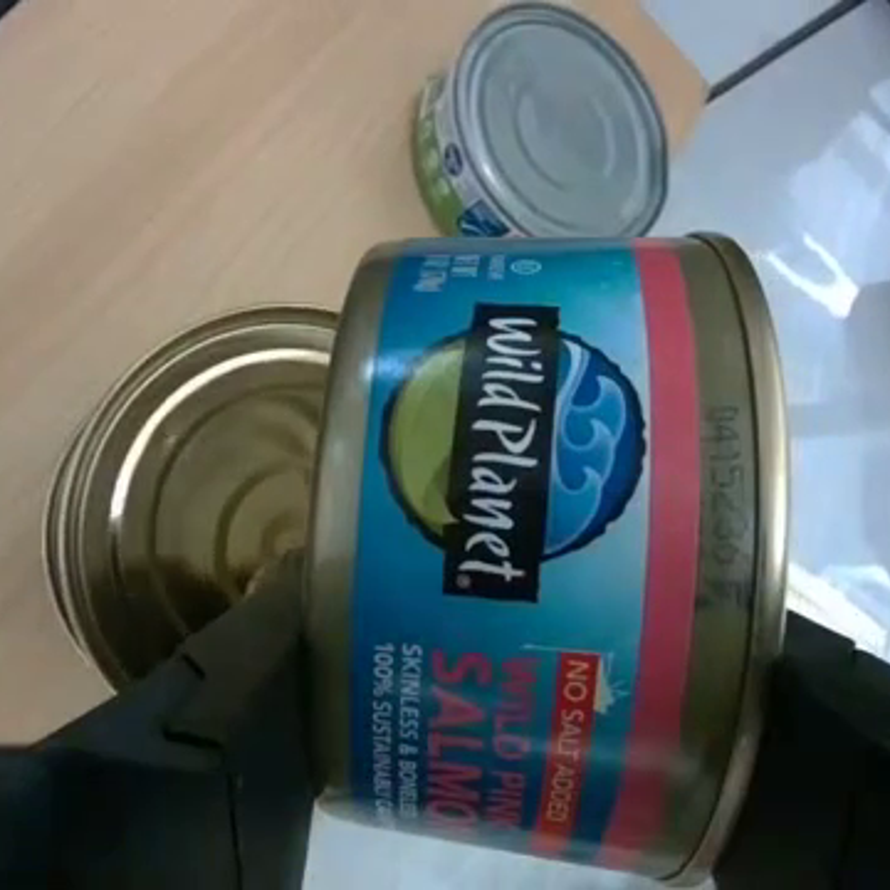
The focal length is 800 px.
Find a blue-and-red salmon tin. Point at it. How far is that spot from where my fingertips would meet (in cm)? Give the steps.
Where the fingertips would meet: at (484, 593), depth ≈ 11.0 cm
Blue-and-red salmon tin: at (540, 535), depth ≈ 7.3 cm
Ahead = object depth − fingertip depth = 7.3 − 11.0 = -3.7 cm
Right of the fingertips ≈ 0.2 cm
Down from the fingertips ≈ -1.2 cm
Total distance = √(ahead² + right² + down²) = √((-3.7)² + 0.2² + (-1.2)²) = 3.9 cm
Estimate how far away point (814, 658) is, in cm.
7.2
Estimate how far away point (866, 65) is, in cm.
47.5
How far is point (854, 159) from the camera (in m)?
0.459
